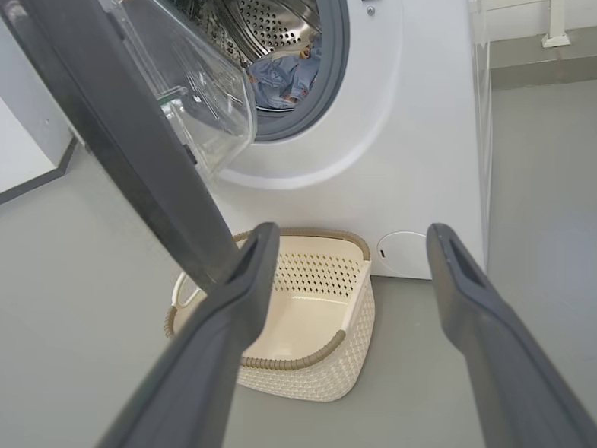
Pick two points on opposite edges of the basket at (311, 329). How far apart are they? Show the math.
Actual span ≈ 22.3 cm
Edges: (291, 397), (342, 231)
Span in the image = √((342 - 291)² + (397 - 231)²) = 174 px
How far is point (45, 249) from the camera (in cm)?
101.1
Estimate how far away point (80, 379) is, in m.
0.61
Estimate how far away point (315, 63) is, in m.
0.56
